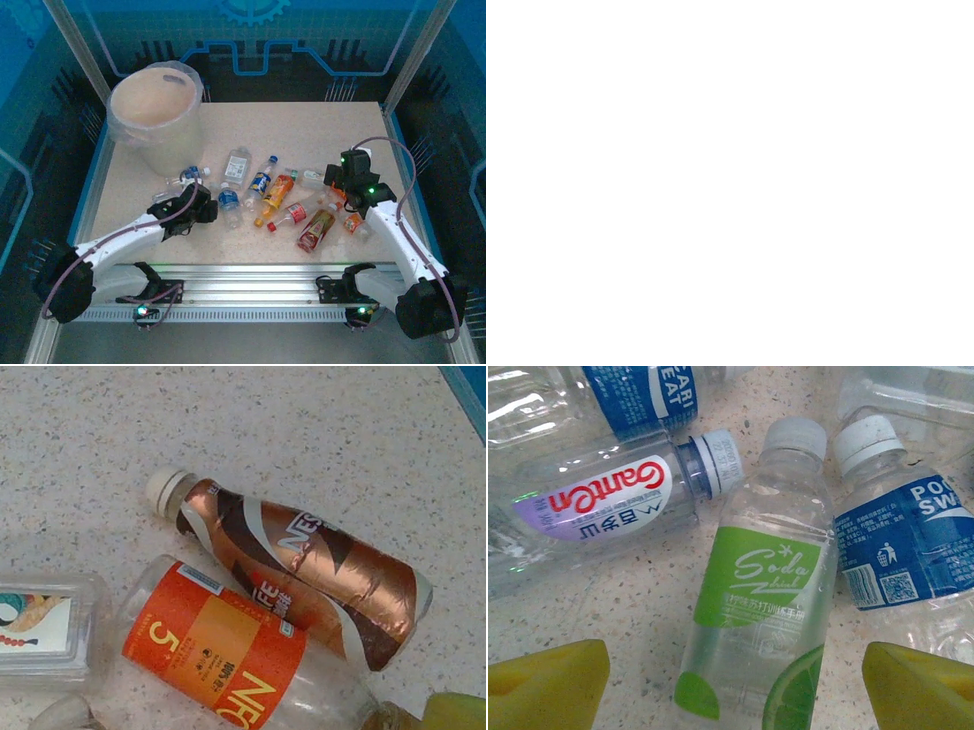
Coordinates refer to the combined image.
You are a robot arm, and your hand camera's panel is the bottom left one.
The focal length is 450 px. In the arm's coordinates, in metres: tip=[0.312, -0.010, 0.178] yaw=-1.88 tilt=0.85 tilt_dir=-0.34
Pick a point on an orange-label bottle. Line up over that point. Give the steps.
Orange-label bottle: at (218, 654)
Spot straight below the gripper: (185, 729)
Offset right in the picture: about 0.014 m
Offset up in the picture: about 0.031 m
Picture right, in the arm's axes = (cos(yaw), sin(yaw)) = (cos(-1.88), sin(-1.88)) = (-0.304, -0.953)
Picture up, in the arm's axes = (-sin(yaw), cos(yaw)) = (0.953, -0.304)
Move = offset right * picture right + offset up * picture up = 0.014 * (-0.304, -0.953) + 0.031 * (0.953, -0.304) = (0.025, -0.023) m
New position = tip + move = (0.312, -0.010) + (0.025, -0.023) = (0.337, -0.033) m
Distance to move = sqrt(0.025^2 + (-0.023)^2) = 0.034 m
Already lined up (within 0.02 m)? 0.034 >= 0.02, so no
